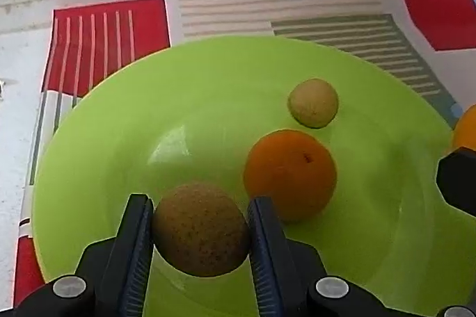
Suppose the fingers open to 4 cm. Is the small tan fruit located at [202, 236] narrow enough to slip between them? yes
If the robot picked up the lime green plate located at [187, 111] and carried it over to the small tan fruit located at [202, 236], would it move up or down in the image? down
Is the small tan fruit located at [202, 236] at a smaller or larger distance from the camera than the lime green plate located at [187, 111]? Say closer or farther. closer
